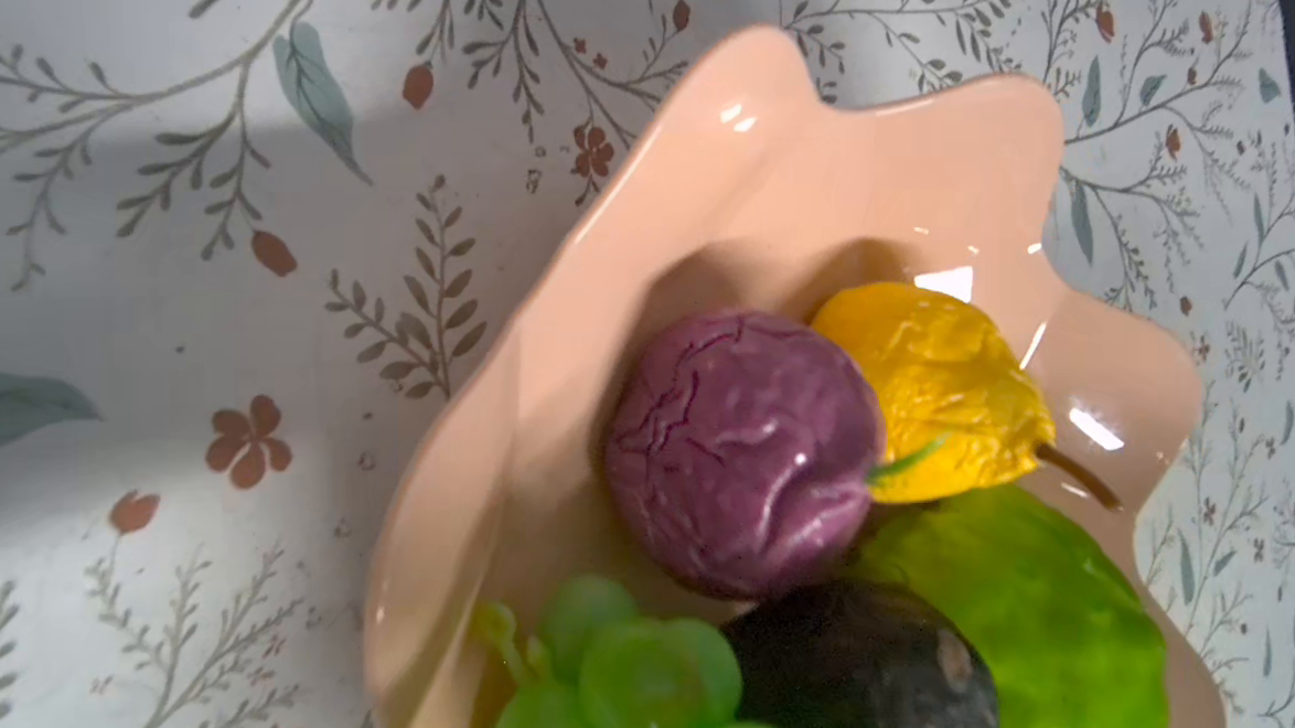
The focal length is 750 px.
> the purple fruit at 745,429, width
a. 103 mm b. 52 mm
b. 52 mm
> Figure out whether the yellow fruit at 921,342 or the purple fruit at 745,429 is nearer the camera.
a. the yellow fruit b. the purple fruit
b. the purple fruit
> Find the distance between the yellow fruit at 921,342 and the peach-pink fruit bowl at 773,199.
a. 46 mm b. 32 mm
a. 46 mm
